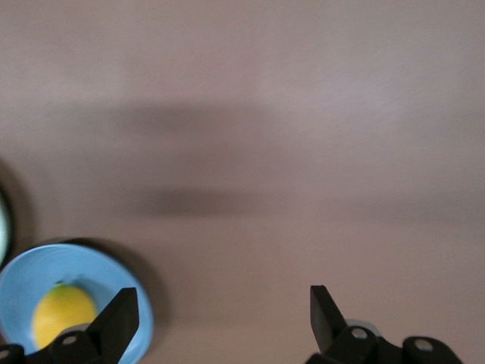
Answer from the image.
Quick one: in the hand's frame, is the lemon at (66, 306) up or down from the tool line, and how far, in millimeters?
down: 105 mm
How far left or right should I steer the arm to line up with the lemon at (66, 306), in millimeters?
left: 197 mm
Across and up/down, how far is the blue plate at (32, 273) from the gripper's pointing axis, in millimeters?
left: 260 mm, down: 81 mm
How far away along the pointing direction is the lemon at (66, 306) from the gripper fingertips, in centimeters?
16.8 cm
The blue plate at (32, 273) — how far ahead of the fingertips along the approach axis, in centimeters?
20.6 cm
